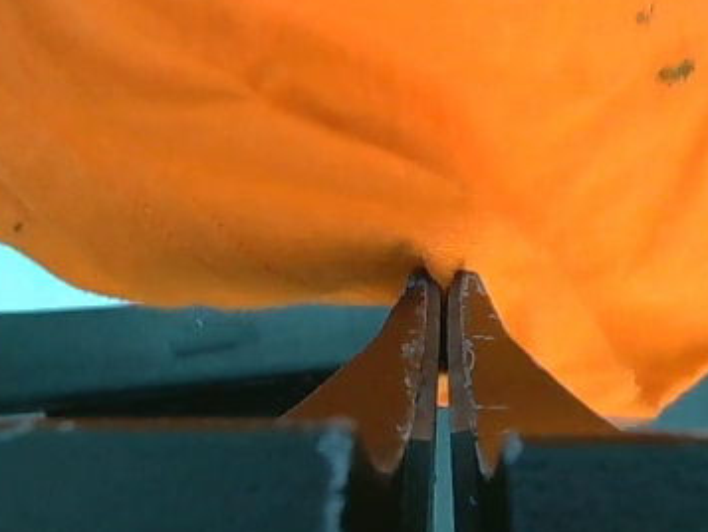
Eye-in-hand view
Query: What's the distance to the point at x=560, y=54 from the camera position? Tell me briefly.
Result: 0.206 metres, roughly.
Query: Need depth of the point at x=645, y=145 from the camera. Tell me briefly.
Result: Depth: 0.220 metres.
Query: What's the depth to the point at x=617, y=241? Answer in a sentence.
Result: It's 0.228 metres away.
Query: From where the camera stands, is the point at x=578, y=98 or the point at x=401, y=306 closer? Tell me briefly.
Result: The point at x=401, y=306, I think.
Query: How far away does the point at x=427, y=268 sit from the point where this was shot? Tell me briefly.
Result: Roughly 0.155 metres from the viewpoint.
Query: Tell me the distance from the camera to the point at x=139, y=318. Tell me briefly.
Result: Close to 0.215 metres.
